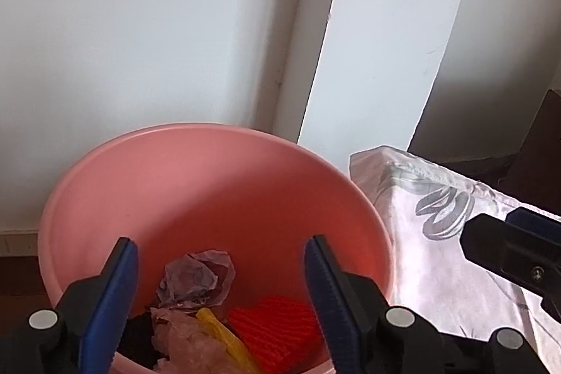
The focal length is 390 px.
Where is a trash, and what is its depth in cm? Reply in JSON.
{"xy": [197, 281], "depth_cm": 37.6}
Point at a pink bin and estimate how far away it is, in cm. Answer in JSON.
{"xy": [180, 190], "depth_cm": 34.0}
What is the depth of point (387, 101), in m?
0.652
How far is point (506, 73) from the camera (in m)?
1.047
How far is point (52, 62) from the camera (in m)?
0.565
